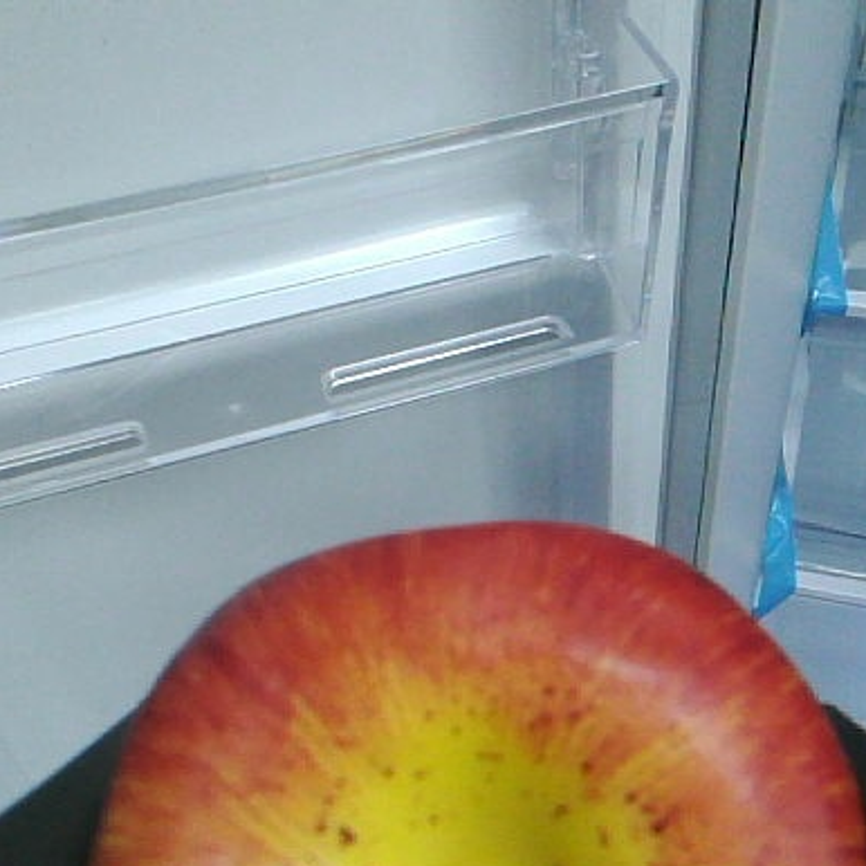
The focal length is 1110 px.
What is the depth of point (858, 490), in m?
1.113
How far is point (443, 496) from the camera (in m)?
0.465
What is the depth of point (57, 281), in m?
0.341
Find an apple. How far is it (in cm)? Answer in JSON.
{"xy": [478, 761], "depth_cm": 8.9}
